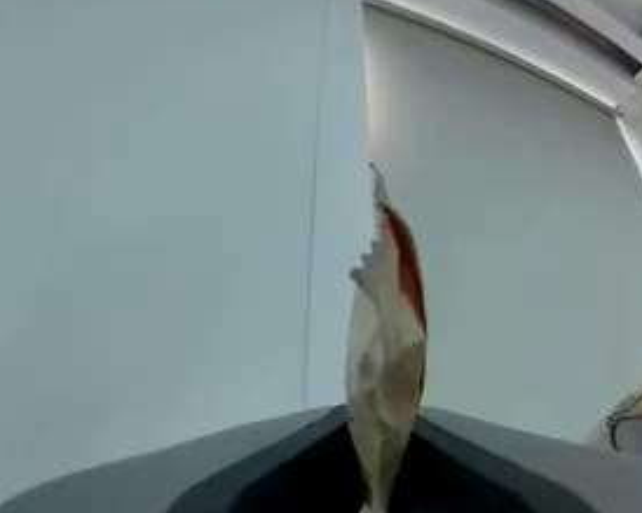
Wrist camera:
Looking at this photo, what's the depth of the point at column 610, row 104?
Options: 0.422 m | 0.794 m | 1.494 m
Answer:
1.494 m
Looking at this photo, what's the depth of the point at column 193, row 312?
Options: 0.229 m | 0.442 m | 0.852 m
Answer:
0.442 m
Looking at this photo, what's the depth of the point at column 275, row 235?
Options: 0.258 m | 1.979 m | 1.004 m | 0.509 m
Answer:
0.509 m
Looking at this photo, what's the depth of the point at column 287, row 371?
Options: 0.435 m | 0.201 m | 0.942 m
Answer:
0.435 m
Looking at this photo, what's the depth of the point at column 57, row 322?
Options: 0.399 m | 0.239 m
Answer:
0.399 m
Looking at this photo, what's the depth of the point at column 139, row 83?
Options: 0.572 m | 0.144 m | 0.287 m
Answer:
0.572 m
